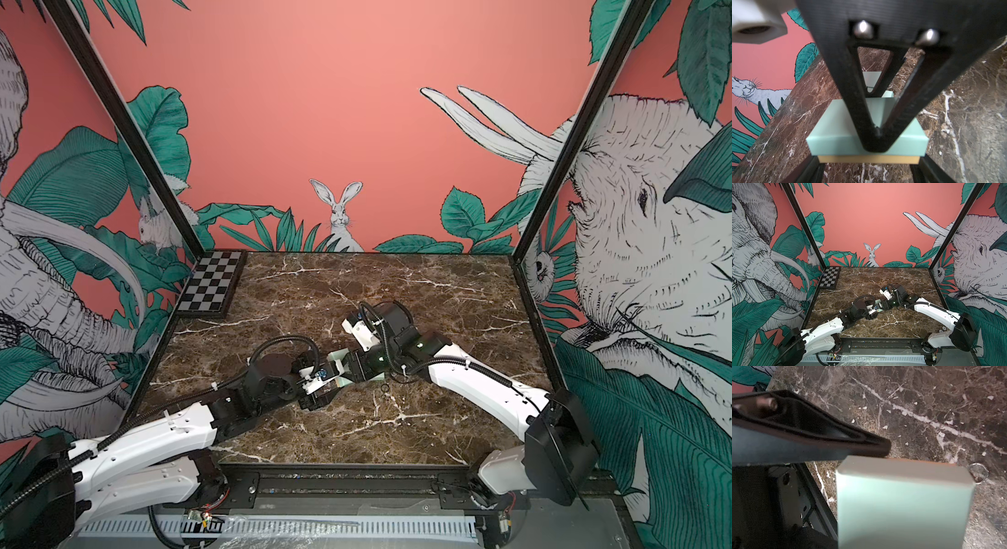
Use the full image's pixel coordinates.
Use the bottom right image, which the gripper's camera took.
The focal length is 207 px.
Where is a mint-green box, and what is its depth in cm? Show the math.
Location: (904, 527)
Opposite edges: (838, 540), (963, 540)
Apparent size = 963 - 838 = 125 px
Physical size ≈ 5.0 cm
Depth = focal length · physical size / apparent size = 207 · 5.0 / 125 = 8.3 cm
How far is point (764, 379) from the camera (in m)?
0.59
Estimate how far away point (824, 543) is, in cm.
15.5
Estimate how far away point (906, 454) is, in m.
0.28
